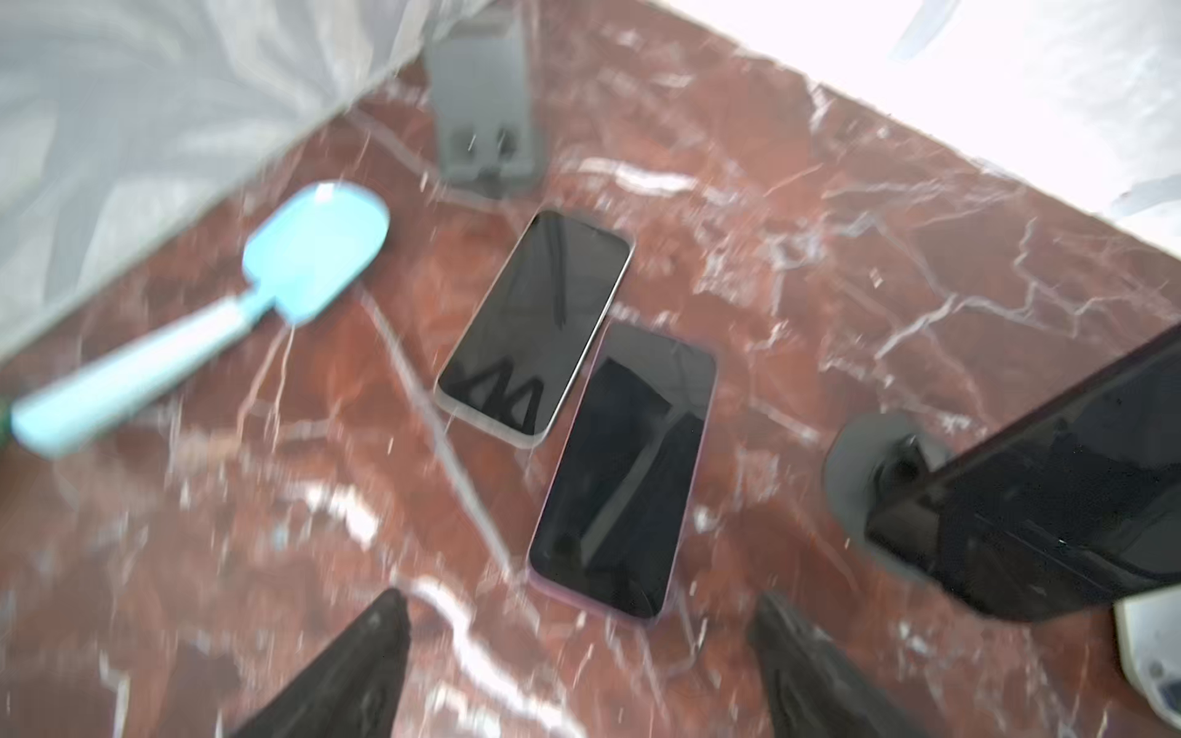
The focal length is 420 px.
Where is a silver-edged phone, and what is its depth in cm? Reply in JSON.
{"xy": [537, 329], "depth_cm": 25.4}
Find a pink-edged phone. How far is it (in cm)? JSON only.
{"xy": [623, 472], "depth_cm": 22.8}
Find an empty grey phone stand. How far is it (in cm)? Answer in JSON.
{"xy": [481, 108], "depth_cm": 25.5}
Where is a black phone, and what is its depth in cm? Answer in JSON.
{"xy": [1047, 505], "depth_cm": 14.6}
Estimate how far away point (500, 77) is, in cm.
24.7
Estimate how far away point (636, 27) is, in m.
0.380
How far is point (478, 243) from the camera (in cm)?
28.5
